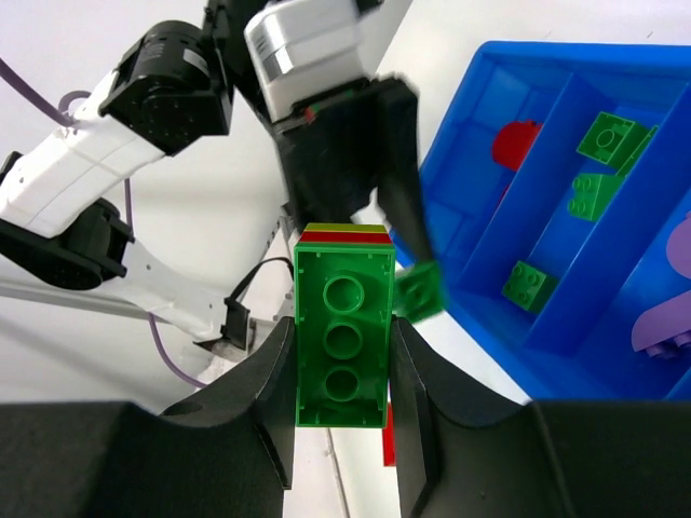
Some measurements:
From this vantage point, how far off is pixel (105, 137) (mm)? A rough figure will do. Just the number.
314
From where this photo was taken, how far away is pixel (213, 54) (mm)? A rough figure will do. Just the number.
281
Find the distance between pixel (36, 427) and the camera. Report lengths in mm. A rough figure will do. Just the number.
33
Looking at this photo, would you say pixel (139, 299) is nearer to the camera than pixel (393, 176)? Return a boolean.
False
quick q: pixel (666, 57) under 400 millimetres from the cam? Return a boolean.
True
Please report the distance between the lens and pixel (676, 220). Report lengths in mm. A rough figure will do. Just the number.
266
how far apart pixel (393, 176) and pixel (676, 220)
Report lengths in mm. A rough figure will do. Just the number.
182
